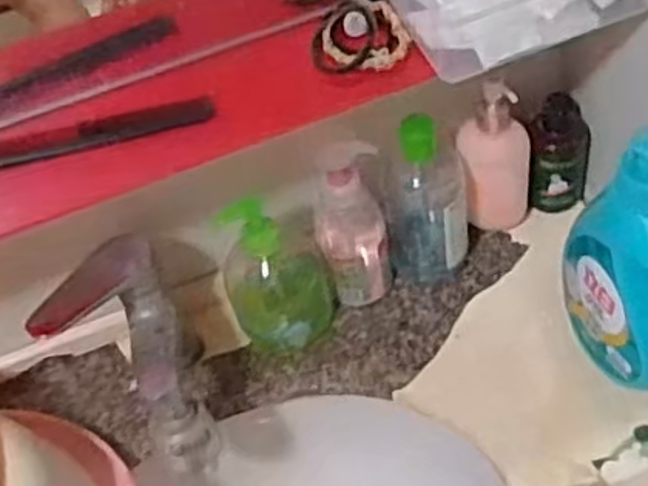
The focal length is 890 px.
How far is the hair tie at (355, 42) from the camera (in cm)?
61.3
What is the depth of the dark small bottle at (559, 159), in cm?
79.8
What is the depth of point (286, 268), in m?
0.692
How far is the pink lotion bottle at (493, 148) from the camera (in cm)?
77.2
